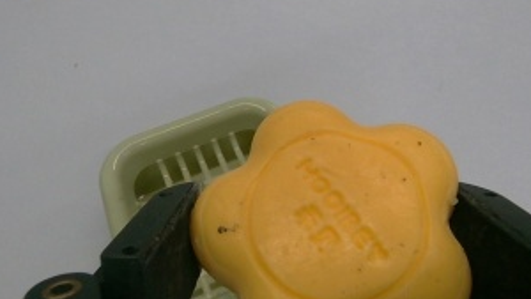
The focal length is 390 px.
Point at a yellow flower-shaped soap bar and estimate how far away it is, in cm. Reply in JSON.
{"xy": [324, 237], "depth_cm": 7.2}
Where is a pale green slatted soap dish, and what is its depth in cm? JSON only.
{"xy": [188, 151], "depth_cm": 17.4}
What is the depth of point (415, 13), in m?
0.242
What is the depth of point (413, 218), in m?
0.073
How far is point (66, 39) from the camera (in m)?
0.236
